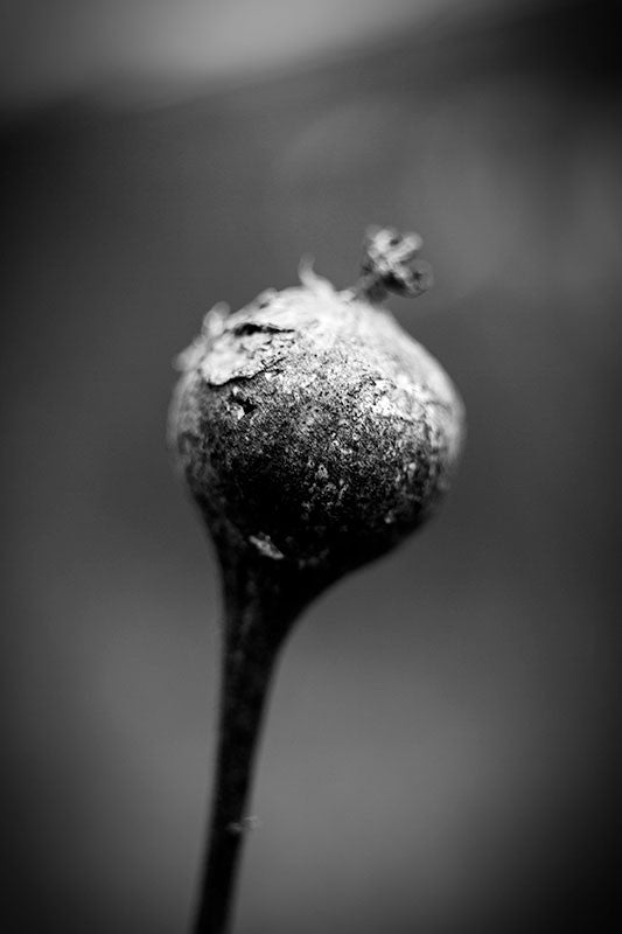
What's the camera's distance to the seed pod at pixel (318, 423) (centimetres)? 6.4
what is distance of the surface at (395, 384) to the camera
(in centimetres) 6.7
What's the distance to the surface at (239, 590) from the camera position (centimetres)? 7.3
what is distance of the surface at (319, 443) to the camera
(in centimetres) 6.4
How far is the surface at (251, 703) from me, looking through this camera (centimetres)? 7.4
